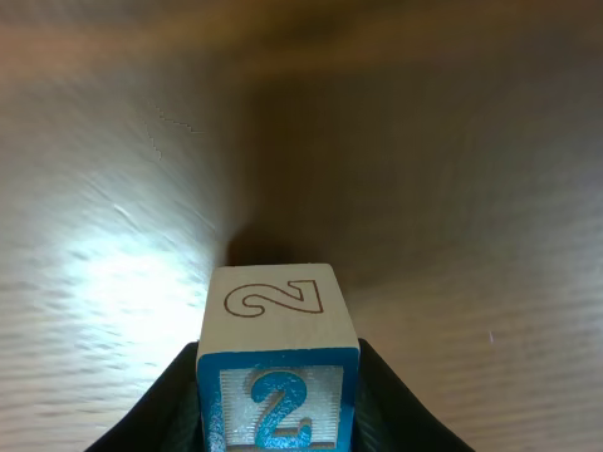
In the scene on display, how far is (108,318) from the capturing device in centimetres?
11.0

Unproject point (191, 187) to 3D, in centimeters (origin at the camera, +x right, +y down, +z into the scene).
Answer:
(-2.7, -0.9, 9.9)

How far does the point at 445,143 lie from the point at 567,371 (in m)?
0.09

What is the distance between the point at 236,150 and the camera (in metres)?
0.10

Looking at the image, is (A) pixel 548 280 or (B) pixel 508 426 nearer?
(A) pixel 548 280

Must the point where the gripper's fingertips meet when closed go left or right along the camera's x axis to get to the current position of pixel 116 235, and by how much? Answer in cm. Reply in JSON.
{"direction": "left", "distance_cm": 4.0}

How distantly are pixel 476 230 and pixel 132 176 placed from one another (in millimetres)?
89

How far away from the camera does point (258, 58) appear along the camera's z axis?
8.9 centimetres

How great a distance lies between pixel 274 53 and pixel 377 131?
0.03m

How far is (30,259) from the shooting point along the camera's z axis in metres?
0.10

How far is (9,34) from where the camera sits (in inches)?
3.22

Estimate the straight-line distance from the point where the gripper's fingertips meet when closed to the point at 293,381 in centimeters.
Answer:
2.0

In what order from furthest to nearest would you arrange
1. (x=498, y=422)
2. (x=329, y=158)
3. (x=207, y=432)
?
(x=498, y=422) > (x=329, y=158) > (x=207, y=432)

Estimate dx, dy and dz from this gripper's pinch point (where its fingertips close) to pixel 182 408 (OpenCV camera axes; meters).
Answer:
(-0.013, -0.002, -0.025)

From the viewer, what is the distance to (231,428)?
79mm

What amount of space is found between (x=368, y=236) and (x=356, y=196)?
1.2cm

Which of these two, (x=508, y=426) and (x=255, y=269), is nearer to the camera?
(x=255, y=269)

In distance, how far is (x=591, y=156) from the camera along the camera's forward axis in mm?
106

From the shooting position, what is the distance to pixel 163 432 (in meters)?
0.06

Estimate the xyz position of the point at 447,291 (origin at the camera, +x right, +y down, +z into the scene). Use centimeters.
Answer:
(4.1, 1.8, 11.7)

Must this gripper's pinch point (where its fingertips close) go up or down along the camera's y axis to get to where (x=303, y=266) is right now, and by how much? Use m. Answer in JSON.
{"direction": "up", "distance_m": 0.024}

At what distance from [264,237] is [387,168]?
3.5cm

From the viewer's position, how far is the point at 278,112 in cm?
9.4

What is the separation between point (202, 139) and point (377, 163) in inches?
1.67

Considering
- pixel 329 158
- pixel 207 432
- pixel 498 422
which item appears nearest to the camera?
pixel 207 432

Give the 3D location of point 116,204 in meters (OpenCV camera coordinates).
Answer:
(-0.046, -0.005, 0.098)
